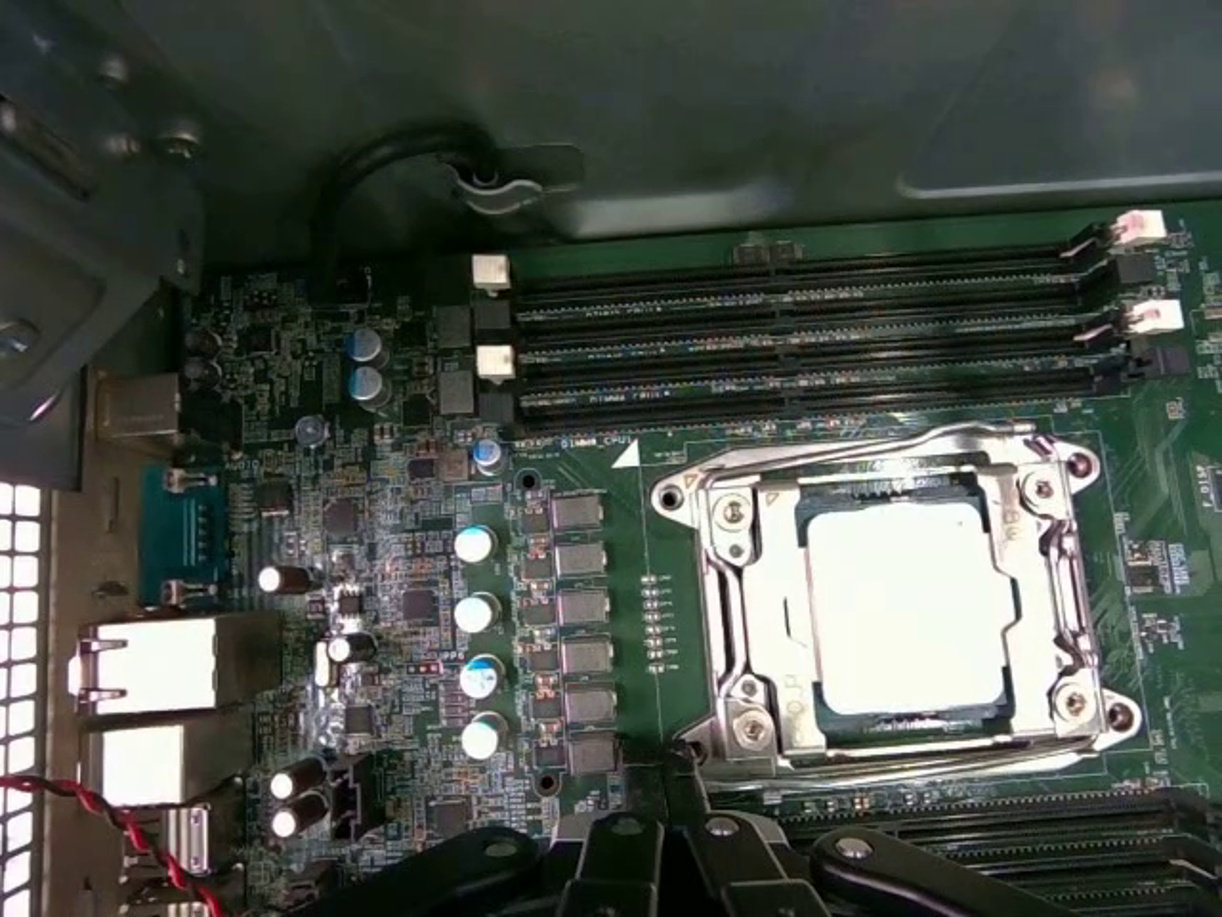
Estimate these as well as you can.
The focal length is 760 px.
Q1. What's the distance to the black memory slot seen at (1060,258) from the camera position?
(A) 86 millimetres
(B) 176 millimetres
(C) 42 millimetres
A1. (B)

